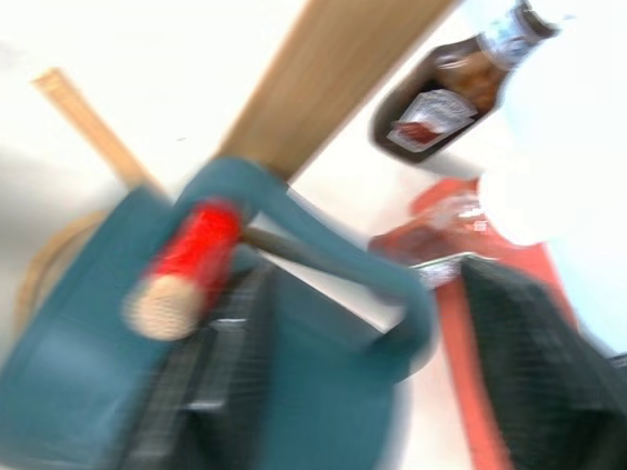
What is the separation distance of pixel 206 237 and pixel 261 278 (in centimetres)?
1.6

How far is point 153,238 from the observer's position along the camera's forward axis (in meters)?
0.106

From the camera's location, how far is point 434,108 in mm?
323

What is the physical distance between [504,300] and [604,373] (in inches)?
0.77

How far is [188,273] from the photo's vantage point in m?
0.076

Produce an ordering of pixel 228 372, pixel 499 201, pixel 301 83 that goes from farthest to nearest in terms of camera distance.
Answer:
1. pixel 499 201
2. pixel 301 83
3. pixel 228 372

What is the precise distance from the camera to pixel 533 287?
7.7 cm

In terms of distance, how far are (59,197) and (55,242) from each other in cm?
3.0

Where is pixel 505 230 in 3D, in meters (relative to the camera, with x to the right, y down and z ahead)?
(0.103, -0.002, 0.233)

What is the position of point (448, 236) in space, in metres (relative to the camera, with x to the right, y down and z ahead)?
(0.080, 0.001, 0.260)

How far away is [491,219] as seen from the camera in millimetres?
237

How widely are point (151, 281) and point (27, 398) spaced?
1.87 inches

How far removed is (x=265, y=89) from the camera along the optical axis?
0.093m

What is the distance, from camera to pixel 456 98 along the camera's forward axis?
1.029ft

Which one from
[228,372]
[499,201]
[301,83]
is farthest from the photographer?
[499,201]

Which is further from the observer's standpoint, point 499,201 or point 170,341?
point 499,201

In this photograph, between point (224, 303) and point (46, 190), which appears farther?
point (46, 190)

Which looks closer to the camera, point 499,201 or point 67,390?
point 67,390

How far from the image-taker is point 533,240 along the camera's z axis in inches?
8.92

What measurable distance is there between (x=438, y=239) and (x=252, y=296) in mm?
200

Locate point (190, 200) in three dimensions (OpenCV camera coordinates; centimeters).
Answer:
(-2.8, -0.8, 10.1)

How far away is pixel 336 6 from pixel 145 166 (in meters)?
0.230

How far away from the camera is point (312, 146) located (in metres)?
0.102
